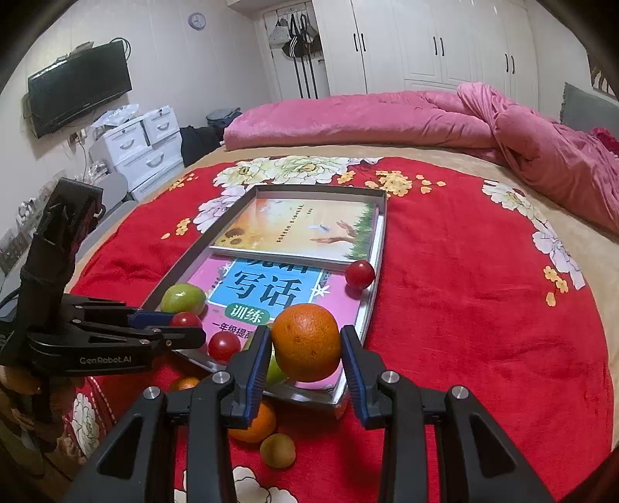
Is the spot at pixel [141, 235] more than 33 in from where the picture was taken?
No
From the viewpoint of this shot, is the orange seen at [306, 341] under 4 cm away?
No
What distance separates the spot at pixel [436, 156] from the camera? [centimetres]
50.1 cm.
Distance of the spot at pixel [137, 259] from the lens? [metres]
Close to 0.338 m.
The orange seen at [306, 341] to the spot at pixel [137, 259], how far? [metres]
roughly 0.380 m
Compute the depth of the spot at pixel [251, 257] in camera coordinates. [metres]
It's 0.288 m away.
